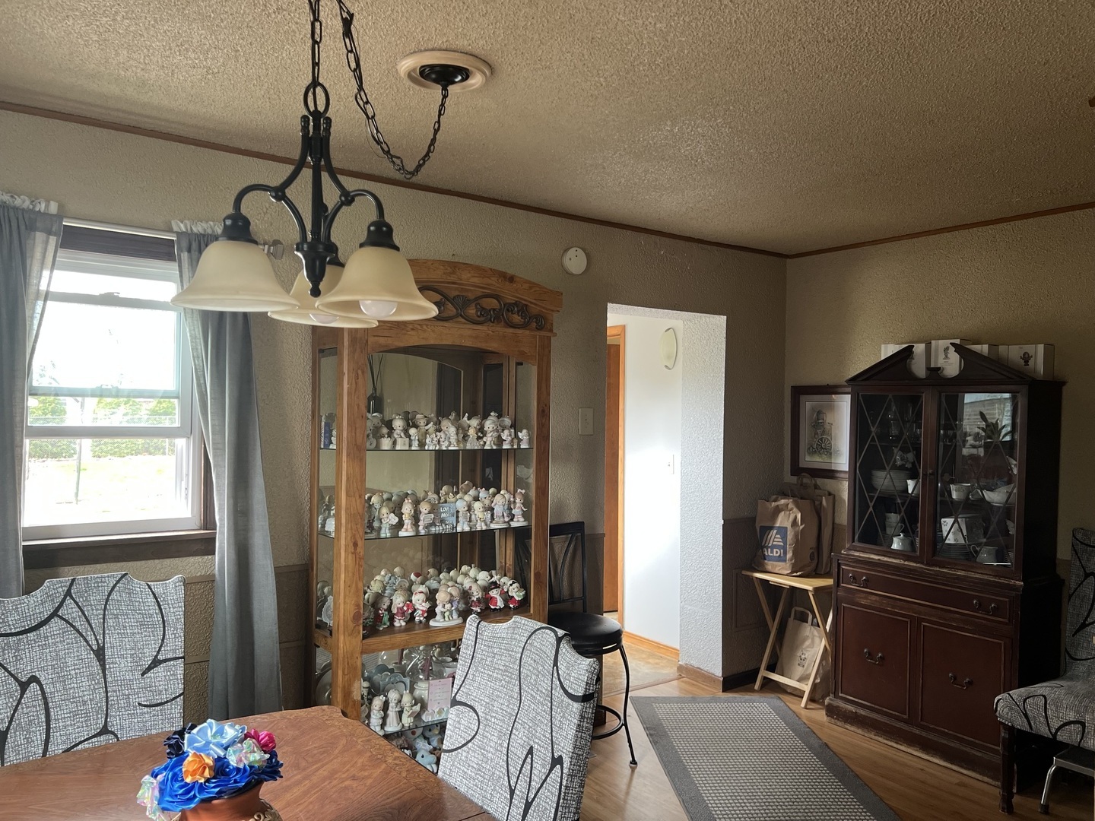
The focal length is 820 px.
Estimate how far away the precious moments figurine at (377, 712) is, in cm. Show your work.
Endpoints: (380, 695), (378, 734)
Real span ≈ 14.3 cm
Span in the image = √((380 − 378)² + (734 − 695)²) = 39 px
Depth = focal length × real span ÷ span in the image = 820 × 14.3 ÷ 39 = 300.7 cm
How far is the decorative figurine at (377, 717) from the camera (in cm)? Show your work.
Endpoints: (380, 695), (378, 734)
Real span ≈ 14.3 cm
Span in the image = √((380 − 378)² + (734 − 695)²) = 39 px
Depth = focal length × real span ÷ span in the image = 820 × 14.3 ÷ 39 = 300.7 cm
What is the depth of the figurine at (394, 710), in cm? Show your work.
Endpoints: (393, 688), (393, 732)
Real span ≈ 16.3 cm
Span in the image = 732 − 688 = 44 px
Depth = focal length × real span ÷ span in the image = 820 × 16.3 ÷ 44 = 303.8 cm
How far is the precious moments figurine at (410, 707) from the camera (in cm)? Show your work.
Endpoints: (408, 691), (407, 728)
Real span ≈ 13.8 cm
Span in the image = √((408 − 407)² + (728 − 691)²) = 37 px
Depth = focal length × real span ÷ span in the image = 820 × 13.8 ÷ 37 = 305.8 cm
